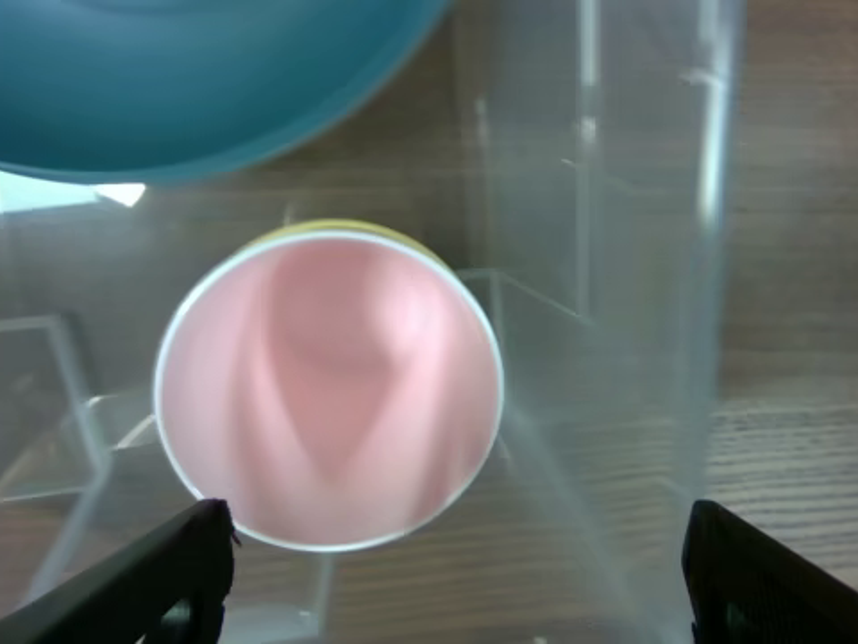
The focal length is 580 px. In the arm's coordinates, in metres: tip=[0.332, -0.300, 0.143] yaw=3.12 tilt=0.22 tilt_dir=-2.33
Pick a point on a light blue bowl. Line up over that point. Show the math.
Light blue bowl: pixel (61, 90)
Where the gripper would land: (404, 301)
Offset right in the image ≈ -0.103 m
Offset up in the image ≈ 0.075 m
Image right, in the arm's axes = (cos(yaw), sin(yaw)) = (cos(3.12), sin(3.12)) = (-1.000, 0.022)
Image up, in the arm's axes = (-sin(yaw), cos(yaw)) = (-0.022, -1.000)
Move = offset right * image right + offset up * image up = -0.103 * (-1.000, 0.022) + 0.075 * (-0.022, -1.000) = (0.101, -0.077) m
New position = tip + move = (0.332, -0.300) + (0.101, -0.077) = (0.433, -0.377) m
Length of the move = sqrt(0.101^2 + (-0.077)^2) = 0.127 m
Lined up before the move (within 0.02 m)? 0.127 >= 0.02, so no
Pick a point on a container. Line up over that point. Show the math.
Container: pixel (529, 152)
Where the gripper would land: (404, 301)
Offset right in the image ≈ 0.050 m
Offset up in the image ≈ 0.058 m
Image right, in the arm's axes = (cos(yaw), sin(yaw)) = (cos(3.12), sin(3.12)) = (-1.000, 0.022)
Image up, in the arm's axes = (-sin(yaw), cos(yaw)) = (-0.022, -1.000)
Move = offset right * image right + offset up * image up = 0.050 * (-1.000, 0.022) + 0.058 * (-0.022, -1.000) = (-0.051, -0.057) m
New position = tip + move = (0.332, -0.300) + (-0.051, -0.057) = (0.281, -0.357) m
Length of the move = sqrt((-0.051)^2 + (-0.057)^2) = 0.076 m
Lined up before the move (within 0.02 m)? 0.076 >= 0.02, so no
